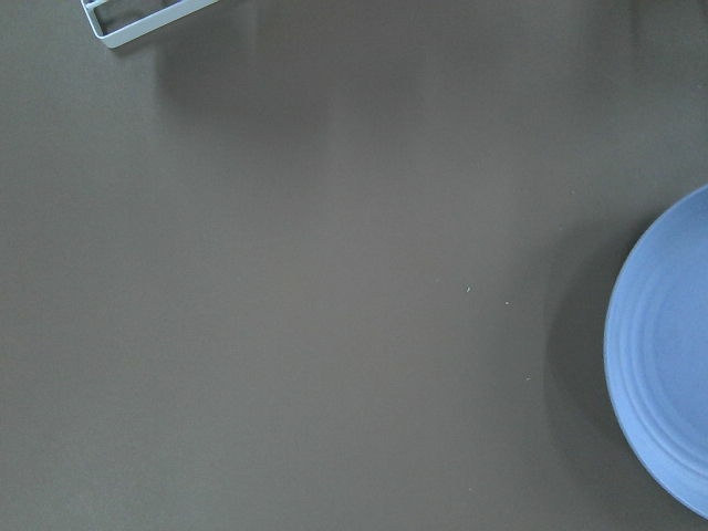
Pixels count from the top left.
Range to the periwinkle-blue plate at pixel x=664, y=364? Report lengths in mm. Number only. 337
Is the gap between the camera and the spot at x=602, y=58 smaller than 700 millimetres? Yes.
What's the range from the camera to the spot at x=653, y=475? Report lengths in mm. Number only. 315
Can you tell how far the spot at x=305, y=490 is from the camera? Report lengths in mm. Number only. 338
So how far is the spot at x=14, y=53 from the periwinkle-blue plate at pixel x=664, y=364? Report lengths in mm. Number only. 487
